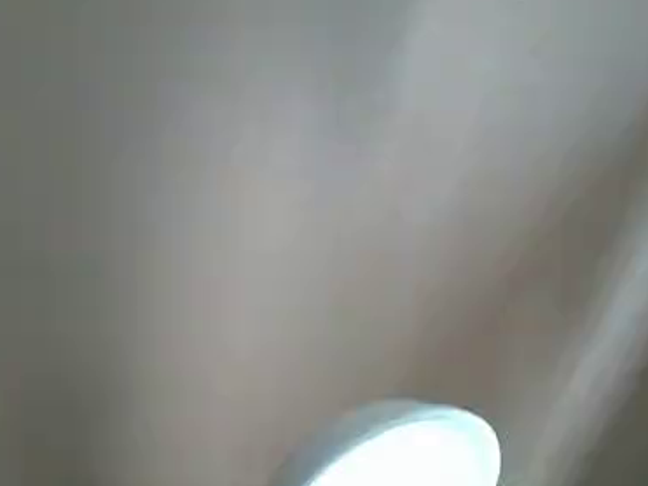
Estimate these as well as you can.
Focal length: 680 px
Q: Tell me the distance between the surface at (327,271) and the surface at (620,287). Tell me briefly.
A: Estimated: 31.3 cm.
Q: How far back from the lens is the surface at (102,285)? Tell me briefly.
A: Estimated at 35.5 cm.
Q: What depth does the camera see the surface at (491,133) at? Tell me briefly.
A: About 44.3 cm.
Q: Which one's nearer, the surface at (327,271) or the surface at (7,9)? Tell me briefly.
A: The surface at (7,9) is closest.
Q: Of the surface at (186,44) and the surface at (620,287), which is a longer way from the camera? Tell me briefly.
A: Probably the surface at (620,287).
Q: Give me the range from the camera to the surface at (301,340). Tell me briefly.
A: Depth: 44.2 cm.
